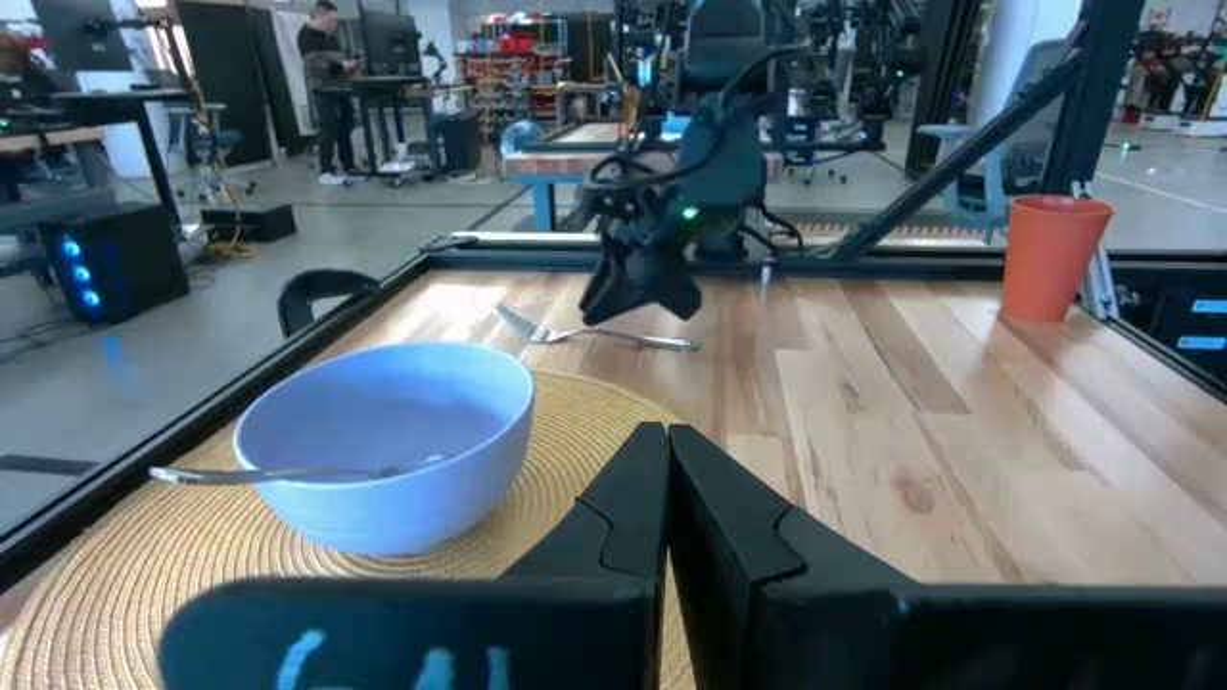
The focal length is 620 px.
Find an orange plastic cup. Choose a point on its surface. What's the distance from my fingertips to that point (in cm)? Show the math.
Where the fingertips would meet: pixel (676, 460), depth ≈ 11.0 cm
Orange plastic cup: pixel (1059, 223), depth ≈ 59.4 cm
Ahead = object depth - fingertip depth = 59.4 - 11.0 = 48.4 cm
Right of the fingertips ≈ 41.6 cm
Down from the fingertips ≈ -14.4 cm
Distance = √(ahead² + right² + down²) = √(48.4² + 41.6² + (-14.4)²) = 65.4 cm
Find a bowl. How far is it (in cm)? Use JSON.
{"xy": [397, 403], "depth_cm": 41.3}
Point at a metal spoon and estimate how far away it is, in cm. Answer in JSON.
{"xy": [227, 478], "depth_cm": 26.3}
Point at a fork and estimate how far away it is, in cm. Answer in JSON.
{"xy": [543, 336], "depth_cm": 63.6}
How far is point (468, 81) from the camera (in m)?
4.856
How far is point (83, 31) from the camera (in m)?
3.445
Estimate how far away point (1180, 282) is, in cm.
70.5
